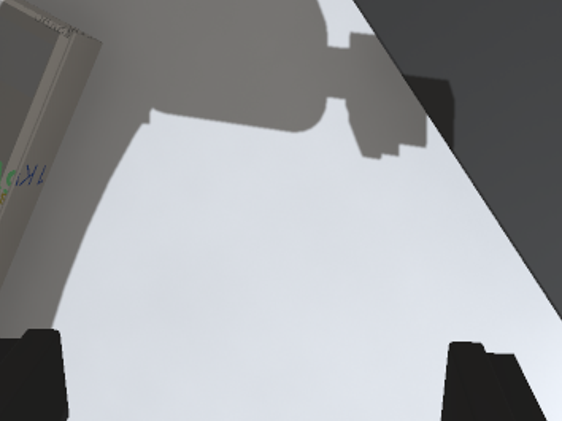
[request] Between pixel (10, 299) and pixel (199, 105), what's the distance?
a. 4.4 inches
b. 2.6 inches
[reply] a.
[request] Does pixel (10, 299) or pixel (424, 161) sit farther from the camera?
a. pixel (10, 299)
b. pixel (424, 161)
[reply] a.
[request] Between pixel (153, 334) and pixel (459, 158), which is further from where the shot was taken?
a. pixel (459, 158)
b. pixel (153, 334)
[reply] b.
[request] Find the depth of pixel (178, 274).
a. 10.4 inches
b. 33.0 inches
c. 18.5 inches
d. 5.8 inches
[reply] a.
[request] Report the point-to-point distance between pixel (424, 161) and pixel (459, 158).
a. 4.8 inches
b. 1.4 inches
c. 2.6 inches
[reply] b.
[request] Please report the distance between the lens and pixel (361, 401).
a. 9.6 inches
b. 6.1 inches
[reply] a.
